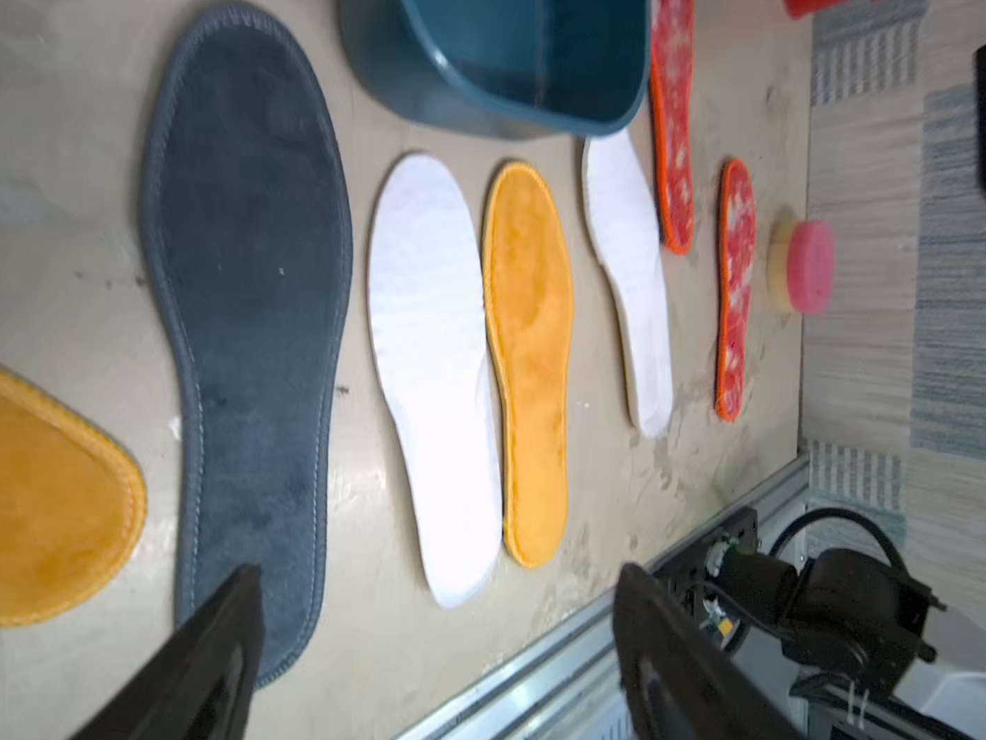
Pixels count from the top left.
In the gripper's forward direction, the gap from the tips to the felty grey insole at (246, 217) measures 12 centimetres.
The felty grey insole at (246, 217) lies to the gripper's left.
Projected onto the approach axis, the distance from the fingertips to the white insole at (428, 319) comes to 16 centimetres.
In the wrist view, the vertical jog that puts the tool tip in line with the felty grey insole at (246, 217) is 4 centimetres up.
